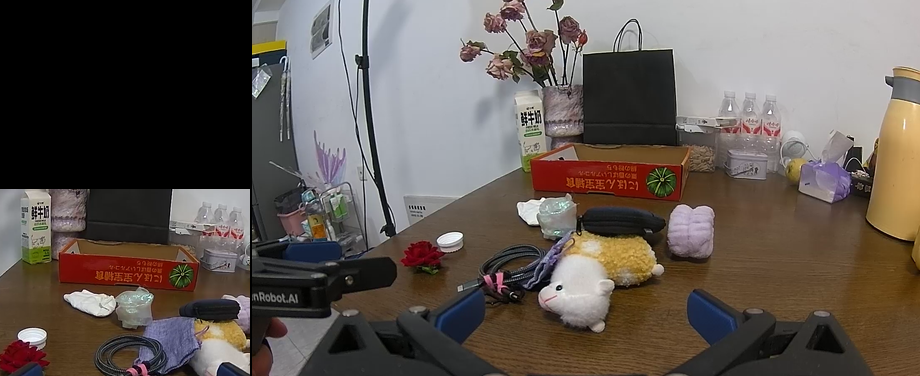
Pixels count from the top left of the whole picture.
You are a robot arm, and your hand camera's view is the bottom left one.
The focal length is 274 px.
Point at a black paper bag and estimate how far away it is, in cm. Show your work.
Position in the image: (130, 200)
Endpoints: (87, 198), (171, 205)
Size in the image = sqrt((171 - 87)^2 + (205 - 198)^2) = 84 px
True size ≈ 25.6 cm
Depth = focal length * true size / size in the image = 274 * 25.6 / 84 = 83.5 cm
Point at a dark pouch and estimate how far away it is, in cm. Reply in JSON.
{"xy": [210, 308], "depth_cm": 35.3}
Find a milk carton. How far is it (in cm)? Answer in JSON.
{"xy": [36, 226], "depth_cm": 75.2}
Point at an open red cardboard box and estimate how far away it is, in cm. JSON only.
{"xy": [128, 270], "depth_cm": 62.1}
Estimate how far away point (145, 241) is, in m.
0.84
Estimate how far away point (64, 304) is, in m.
0.51
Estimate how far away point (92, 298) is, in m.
0.52
